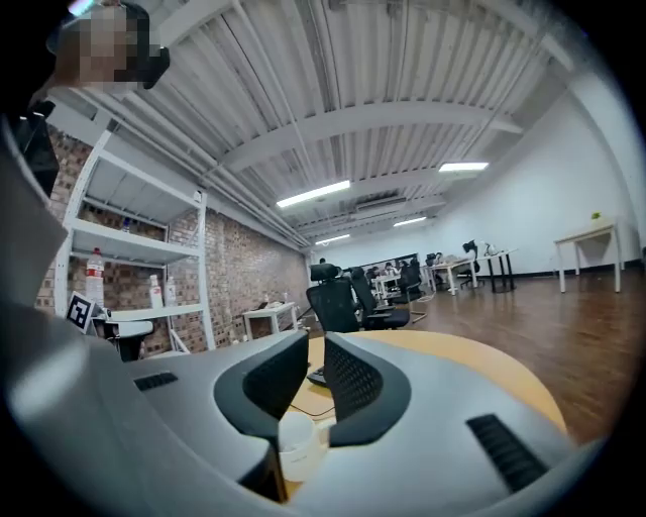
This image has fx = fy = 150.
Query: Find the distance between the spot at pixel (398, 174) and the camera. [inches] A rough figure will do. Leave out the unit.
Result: 103
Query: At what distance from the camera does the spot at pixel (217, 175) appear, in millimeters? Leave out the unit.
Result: 1595
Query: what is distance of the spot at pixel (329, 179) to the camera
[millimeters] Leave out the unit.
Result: 2617
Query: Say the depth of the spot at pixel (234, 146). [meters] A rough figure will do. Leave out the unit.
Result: 1.51
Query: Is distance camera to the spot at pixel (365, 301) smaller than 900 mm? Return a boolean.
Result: False
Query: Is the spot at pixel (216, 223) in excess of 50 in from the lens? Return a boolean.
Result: True
